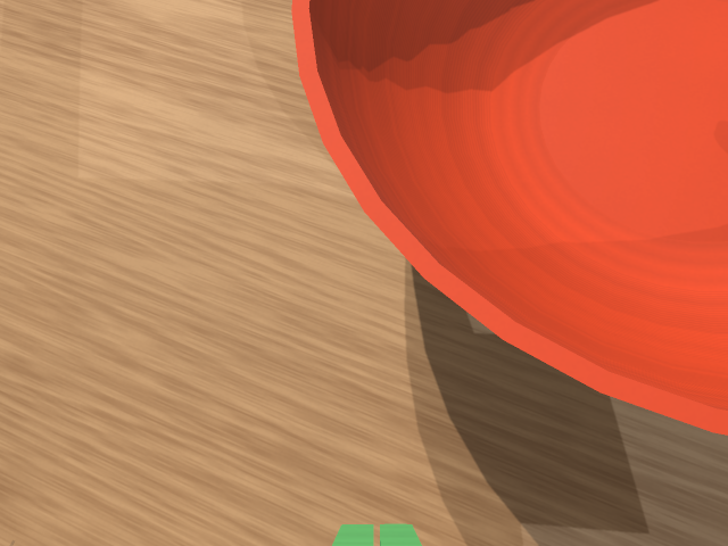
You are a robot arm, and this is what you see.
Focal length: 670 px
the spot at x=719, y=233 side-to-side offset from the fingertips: right by 2.7 inches
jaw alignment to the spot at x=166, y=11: left by 2.2 inches, up by 3.0 inches
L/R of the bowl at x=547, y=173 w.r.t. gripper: right
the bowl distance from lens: 5.7 inches
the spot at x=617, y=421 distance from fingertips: 2.1 inches
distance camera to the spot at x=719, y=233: 5.3 inches
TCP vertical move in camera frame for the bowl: up
